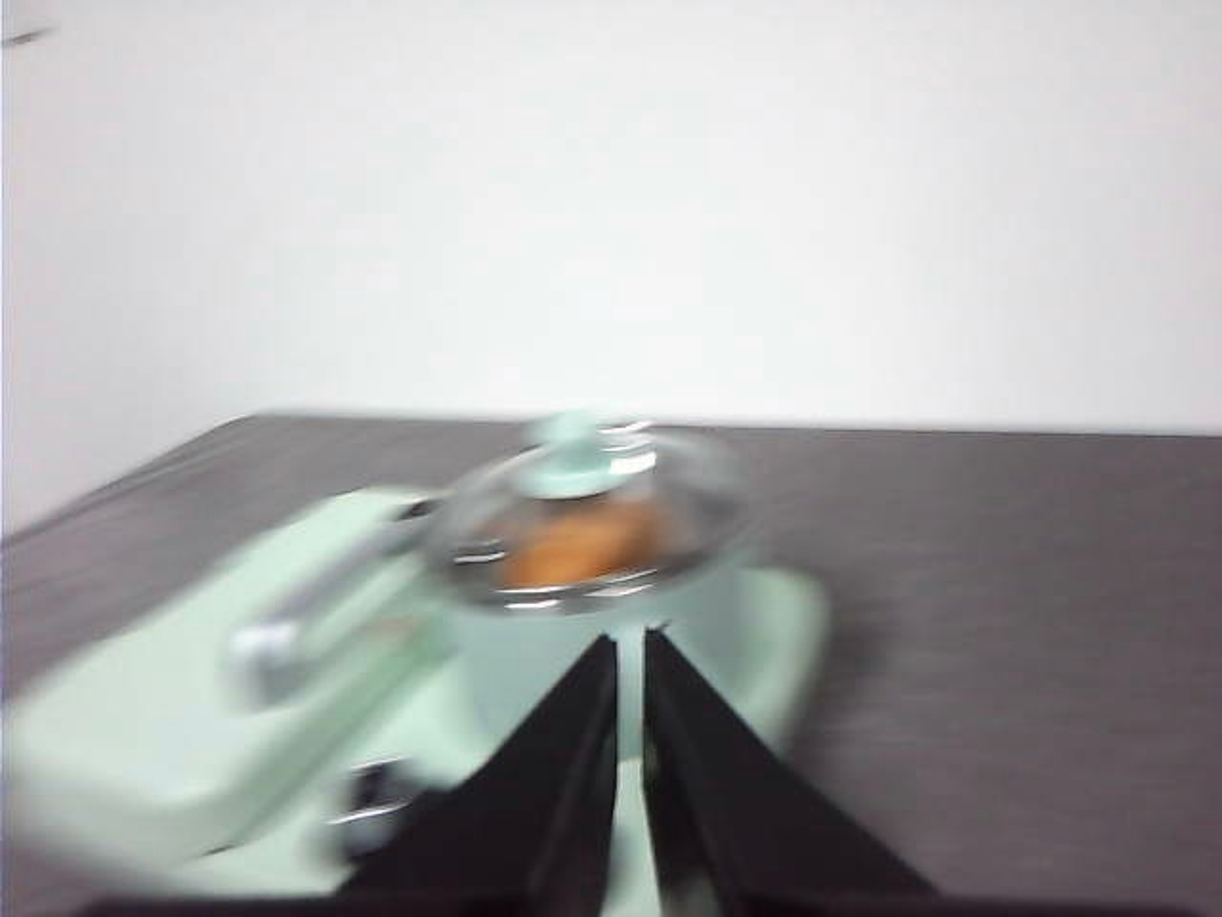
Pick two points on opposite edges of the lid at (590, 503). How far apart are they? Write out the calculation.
Physical span ~ 15.0 cm
Opposite edges: (427, 550), (734, 463)
Apparent span = sqrt((734 - 427)**2 + (550 - 463)**2) = 319 px
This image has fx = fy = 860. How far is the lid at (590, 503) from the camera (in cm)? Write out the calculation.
Distance from the camera = focal length * physical span / apparent span = 860 * 15.0 / 319 = 40.4 cm
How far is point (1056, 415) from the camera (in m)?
0.707
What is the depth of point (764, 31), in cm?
67.5
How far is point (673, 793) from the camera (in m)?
0.091
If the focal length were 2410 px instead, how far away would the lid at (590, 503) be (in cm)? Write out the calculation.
Distance from the camera = focal length * physical span / apparent span = 2410 * 15.0 / 319 = 113.3 cm
